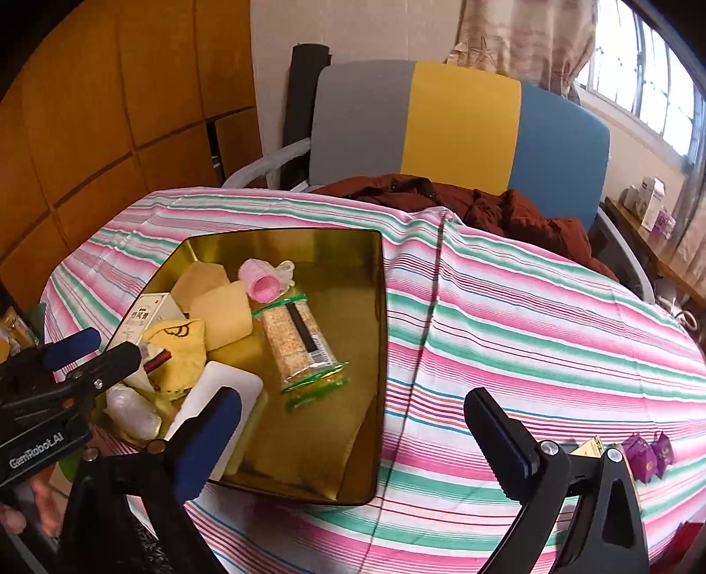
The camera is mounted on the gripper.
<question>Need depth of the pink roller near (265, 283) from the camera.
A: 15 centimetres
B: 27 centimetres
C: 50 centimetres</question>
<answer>B</answer>
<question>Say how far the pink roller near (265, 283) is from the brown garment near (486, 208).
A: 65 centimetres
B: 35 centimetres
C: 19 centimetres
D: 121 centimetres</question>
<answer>A</answer>
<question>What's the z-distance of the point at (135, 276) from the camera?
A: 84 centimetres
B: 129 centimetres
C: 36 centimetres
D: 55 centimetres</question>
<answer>C</answer>
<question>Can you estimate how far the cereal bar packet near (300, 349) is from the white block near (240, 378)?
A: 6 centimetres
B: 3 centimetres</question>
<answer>A</answer>
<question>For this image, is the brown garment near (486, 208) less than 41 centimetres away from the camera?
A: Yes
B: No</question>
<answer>B</answer>
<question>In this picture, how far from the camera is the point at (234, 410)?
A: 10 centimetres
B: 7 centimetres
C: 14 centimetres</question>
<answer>A</answer>
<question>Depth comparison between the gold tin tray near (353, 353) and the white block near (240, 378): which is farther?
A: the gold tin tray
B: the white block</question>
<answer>A</answer>
